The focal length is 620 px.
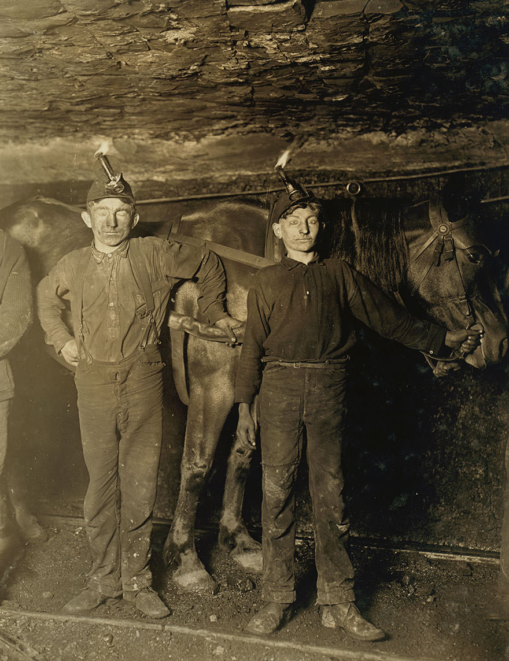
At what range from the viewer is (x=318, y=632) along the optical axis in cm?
347

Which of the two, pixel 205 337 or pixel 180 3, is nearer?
pixel 180 3

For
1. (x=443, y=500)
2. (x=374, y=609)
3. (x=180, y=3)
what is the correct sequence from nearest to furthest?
(x=180, y=3) → (x=374, y=609) → (x=443, y=500)

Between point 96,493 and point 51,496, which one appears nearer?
point 96,493

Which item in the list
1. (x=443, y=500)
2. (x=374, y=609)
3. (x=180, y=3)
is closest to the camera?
(x=180, y=3)

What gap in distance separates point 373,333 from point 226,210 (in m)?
1.30

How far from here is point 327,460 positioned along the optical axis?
11.1 feet

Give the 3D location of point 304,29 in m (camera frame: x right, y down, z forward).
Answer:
(0.25, -1.50, 3.11)

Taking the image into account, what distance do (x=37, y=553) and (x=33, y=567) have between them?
0.54ft

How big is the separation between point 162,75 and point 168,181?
1.30 metres

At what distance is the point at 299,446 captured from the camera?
11.3 feet

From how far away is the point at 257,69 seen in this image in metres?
3.56

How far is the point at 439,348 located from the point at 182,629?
216cm

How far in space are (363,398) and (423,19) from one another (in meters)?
2.44

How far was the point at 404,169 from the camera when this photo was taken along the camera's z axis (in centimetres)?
448

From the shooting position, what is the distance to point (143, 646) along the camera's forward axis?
3.49 m

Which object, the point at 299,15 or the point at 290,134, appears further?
the point at 290,134

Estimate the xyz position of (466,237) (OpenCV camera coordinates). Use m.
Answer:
(1.27, -0.56, 3.73)

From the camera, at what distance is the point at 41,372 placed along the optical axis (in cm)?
465

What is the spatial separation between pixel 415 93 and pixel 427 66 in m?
0.39

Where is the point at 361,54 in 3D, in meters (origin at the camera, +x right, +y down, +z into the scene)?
(0.57, -1.49, 3.35)

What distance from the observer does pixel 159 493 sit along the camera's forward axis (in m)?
4.76

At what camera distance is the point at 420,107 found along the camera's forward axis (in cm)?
406
